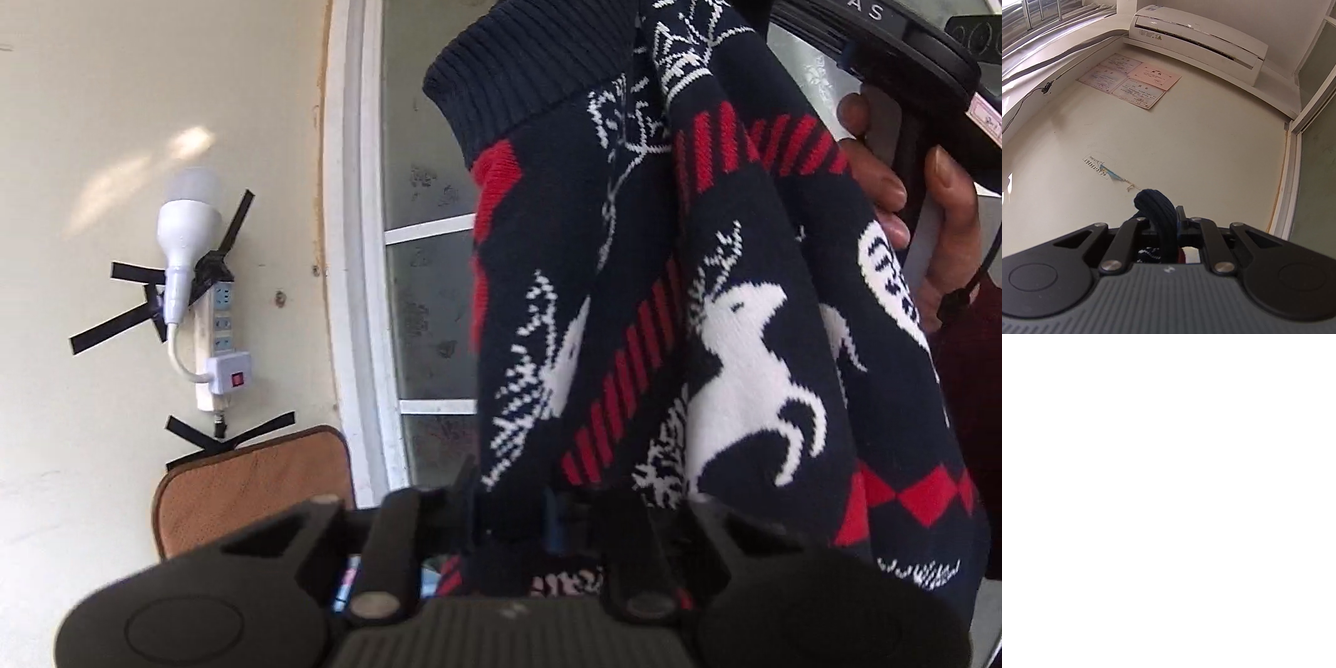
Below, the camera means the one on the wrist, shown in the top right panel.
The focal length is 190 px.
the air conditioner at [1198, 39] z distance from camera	0.499m
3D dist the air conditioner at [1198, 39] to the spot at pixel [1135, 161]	0.436m
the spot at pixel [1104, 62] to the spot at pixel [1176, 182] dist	0.500m
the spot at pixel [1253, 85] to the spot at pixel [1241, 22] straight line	0.400m
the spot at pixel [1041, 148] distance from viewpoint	0.404m
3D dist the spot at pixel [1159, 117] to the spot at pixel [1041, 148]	0.324m
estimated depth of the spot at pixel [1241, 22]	0.623m
